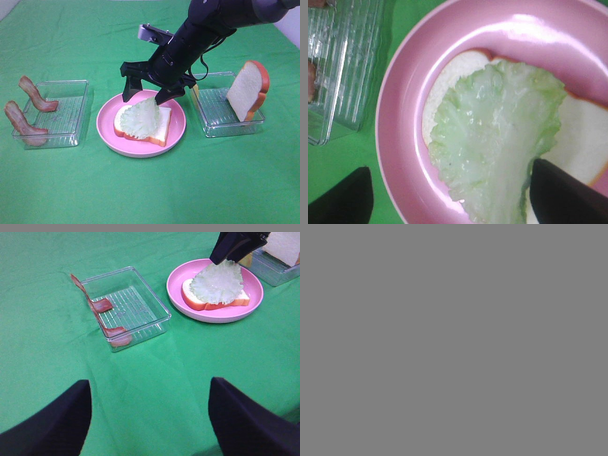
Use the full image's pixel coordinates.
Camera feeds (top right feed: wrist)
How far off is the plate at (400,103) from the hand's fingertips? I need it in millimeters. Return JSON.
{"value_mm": 127}
